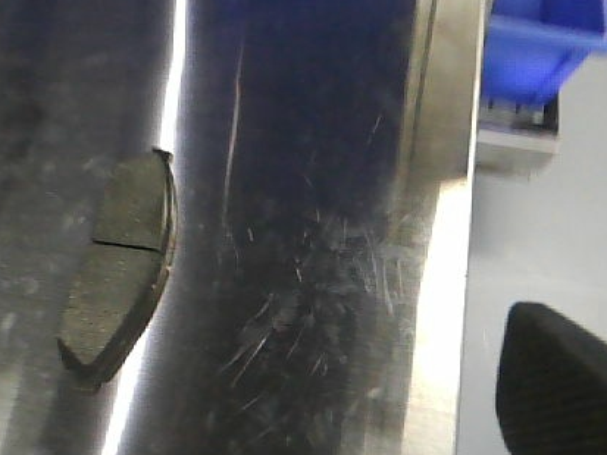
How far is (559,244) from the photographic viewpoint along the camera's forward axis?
1108mm

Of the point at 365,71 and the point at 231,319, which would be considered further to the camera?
the point at 365,71

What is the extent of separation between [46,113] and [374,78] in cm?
16.7

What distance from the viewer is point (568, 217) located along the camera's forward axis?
112.6 centimetres

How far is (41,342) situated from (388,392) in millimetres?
149

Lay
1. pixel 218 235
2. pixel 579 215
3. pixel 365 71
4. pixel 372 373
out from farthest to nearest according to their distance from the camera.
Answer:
pixel 579 215 > pixel 365 71 > pixel 218 235 > pixel 372 373

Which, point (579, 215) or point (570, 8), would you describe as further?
point (579, 215)

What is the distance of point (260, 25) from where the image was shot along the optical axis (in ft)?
1.241

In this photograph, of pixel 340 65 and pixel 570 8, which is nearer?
pixel 340 65

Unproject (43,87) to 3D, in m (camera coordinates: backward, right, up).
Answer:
(-0.370, -0.136, 0.073)

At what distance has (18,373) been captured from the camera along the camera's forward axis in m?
0.311

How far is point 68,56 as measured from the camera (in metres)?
0.378

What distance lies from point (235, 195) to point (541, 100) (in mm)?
744

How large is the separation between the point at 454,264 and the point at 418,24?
131 mm

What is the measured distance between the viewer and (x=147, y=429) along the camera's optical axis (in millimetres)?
299

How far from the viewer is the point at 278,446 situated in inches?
11.56

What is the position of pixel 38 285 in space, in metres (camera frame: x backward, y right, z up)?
(-0.326, -0.119, -0.026)

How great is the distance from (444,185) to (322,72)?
85 mm

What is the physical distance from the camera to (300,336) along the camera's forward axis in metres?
0.310

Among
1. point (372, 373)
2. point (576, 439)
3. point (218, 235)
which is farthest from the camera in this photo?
point (218, 235)

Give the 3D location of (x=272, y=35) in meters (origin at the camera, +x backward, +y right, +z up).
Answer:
(-0.375, -0.016, 0.100)

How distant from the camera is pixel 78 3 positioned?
0.392 m

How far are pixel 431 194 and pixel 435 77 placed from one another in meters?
0.064
